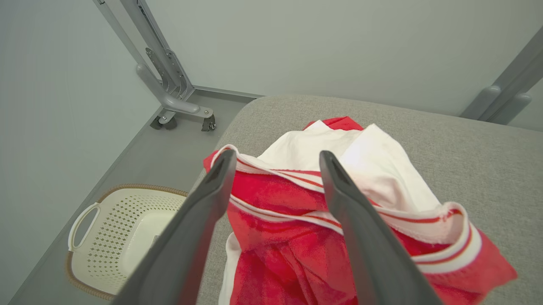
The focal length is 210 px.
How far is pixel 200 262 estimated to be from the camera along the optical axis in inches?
2.65

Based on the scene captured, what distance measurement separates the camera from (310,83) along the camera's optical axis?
65.3 centimetres

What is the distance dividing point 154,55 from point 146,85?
11.0cm

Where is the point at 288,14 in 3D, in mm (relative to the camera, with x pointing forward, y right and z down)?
(507, 42, -324)

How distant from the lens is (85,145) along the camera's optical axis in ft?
1.94

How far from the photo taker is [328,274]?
126 mm

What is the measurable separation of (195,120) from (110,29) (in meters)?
0.39

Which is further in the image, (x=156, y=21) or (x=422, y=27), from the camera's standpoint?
(x=156, y=21)

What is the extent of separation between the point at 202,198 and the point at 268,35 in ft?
1.95

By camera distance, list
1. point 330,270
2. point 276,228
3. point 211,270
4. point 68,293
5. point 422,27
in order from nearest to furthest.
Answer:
point 330,270 → point 276,228 → point 211,270 → point 422,27 → point 68,293

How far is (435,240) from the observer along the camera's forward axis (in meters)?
0.10

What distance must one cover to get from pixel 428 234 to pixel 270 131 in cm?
24.2

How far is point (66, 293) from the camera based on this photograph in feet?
1.71

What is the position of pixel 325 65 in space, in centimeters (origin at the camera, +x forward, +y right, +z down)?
(58.7, 15.3, -22.6)

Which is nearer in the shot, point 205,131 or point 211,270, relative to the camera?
point 211,270

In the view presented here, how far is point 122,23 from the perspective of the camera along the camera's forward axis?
0.62 m

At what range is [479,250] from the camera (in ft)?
0.32

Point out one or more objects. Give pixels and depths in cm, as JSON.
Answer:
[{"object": "white perforated basket", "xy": [123, 237], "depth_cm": 53.4}]
